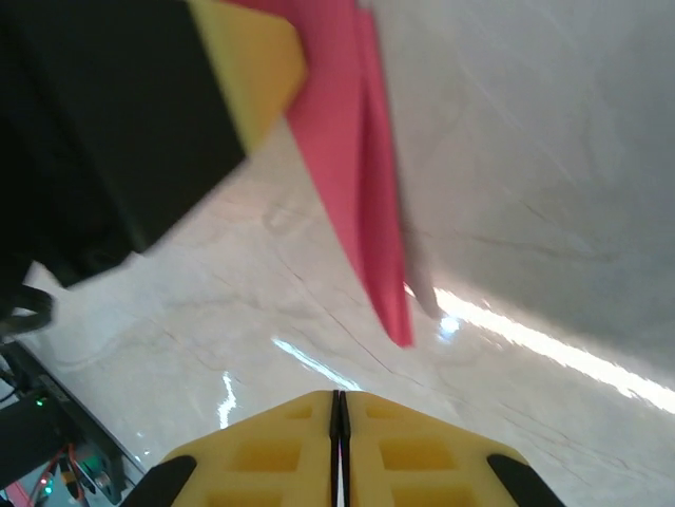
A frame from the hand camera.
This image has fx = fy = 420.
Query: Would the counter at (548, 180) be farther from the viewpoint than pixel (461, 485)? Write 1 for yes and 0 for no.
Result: 1
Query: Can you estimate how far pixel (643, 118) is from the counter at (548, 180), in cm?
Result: 2.0cm.
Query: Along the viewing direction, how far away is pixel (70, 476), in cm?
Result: 39.1cm.
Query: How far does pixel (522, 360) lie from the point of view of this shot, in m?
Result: 0.111m.
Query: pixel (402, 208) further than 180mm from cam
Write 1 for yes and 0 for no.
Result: 0
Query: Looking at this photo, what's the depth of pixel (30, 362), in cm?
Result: 40.8cm.
